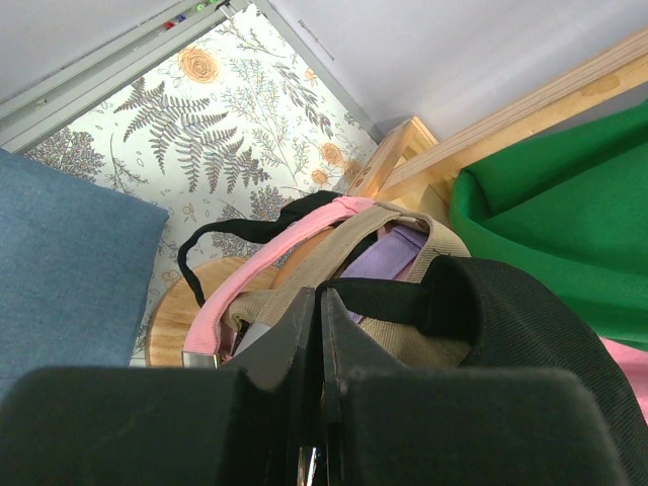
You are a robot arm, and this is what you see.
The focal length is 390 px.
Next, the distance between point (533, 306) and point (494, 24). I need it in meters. It comes to 0.350m.
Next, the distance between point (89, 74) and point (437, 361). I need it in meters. It comes to 0.401m.
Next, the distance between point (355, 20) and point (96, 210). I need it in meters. It comes to 0.350m.
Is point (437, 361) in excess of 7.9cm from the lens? Yes.
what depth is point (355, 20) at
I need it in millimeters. Depth: 452mm.
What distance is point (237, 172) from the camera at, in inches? The depth is 15.9in.
